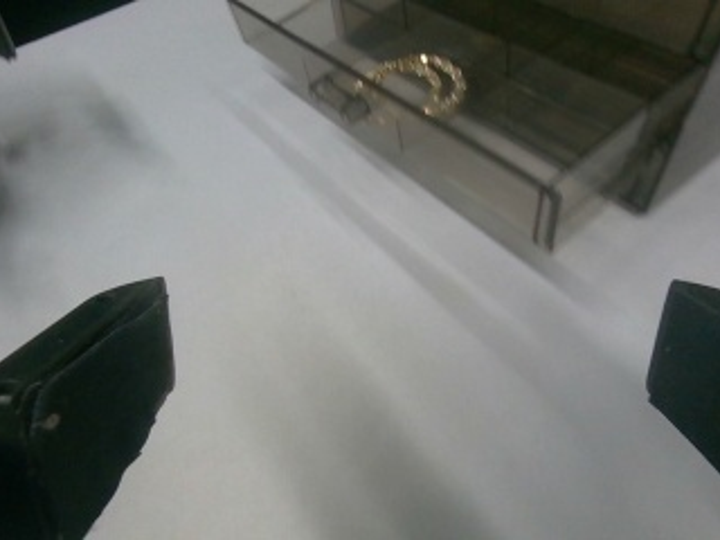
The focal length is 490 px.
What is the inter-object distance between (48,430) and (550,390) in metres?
0.161

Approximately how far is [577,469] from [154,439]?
0.498 feet

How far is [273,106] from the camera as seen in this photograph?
1.006 ft

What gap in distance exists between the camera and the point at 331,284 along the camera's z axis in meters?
0.218

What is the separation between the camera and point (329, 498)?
0.165 metres

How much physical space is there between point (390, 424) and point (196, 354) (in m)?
0.087

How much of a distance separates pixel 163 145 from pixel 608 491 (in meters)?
0.286

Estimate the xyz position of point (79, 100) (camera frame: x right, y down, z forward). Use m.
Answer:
(-0.199, -0.121, 0.344)

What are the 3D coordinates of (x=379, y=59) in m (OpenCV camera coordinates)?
(0.012, -0.136, 0.315)

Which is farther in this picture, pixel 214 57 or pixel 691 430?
pixel 214 57

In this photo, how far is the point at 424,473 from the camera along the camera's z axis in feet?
0.542

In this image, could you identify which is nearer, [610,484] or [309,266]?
[610,484]

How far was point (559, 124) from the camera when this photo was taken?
230mm

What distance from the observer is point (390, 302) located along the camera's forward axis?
20.8 cm

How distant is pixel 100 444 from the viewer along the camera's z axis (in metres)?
0.066

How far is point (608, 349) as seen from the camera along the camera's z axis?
0.596ft

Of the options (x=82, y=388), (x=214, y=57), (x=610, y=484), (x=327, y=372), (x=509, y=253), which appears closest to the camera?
(x=82, y=388)
